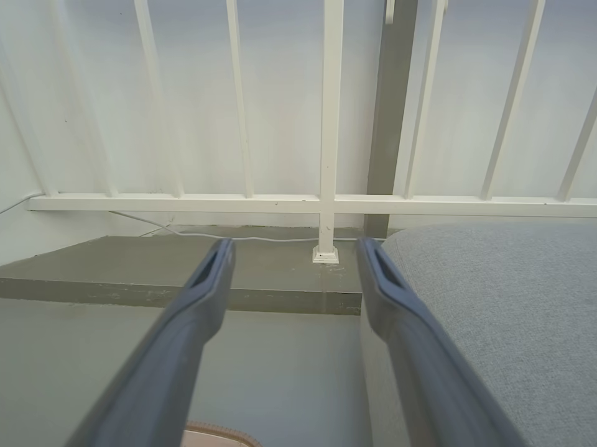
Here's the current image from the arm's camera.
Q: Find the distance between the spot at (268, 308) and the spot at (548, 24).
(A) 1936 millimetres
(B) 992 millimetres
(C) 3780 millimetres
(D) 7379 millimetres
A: B
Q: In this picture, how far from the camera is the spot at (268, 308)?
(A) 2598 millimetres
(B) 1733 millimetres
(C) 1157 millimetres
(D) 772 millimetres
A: D
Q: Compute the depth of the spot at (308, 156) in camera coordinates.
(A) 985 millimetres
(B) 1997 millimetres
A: A
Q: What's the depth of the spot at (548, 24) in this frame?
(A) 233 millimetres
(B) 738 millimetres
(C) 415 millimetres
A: B
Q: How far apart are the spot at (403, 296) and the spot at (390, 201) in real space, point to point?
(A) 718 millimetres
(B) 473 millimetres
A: A
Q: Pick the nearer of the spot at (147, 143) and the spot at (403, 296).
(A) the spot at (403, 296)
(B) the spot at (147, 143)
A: A
